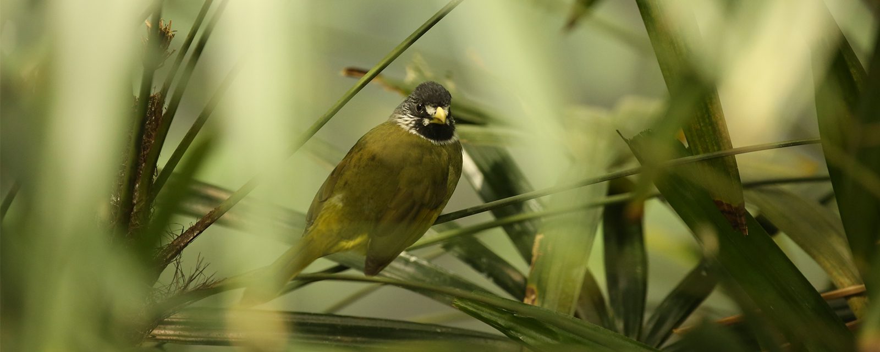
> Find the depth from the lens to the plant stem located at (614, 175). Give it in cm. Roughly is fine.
55 cm.
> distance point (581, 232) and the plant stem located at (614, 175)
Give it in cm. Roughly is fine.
20 cm.
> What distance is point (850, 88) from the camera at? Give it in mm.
621 mm.
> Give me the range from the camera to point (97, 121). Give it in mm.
354 mm.
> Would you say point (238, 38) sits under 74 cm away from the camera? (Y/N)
Y.
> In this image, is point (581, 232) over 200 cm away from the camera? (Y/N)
N.
